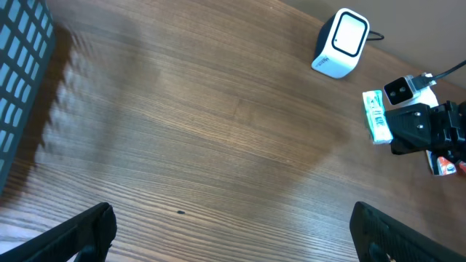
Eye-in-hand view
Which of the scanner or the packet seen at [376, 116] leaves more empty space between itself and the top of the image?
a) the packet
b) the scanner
a) the packet
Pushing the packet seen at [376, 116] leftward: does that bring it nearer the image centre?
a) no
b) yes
b) yes
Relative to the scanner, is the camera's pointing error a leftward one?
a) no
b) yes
b) yes
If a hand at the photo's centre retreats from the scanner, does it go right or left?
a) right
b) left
b) left
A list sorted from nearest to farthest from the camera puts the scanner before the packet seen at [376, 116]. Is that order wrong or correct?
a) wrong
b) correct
a) wrong
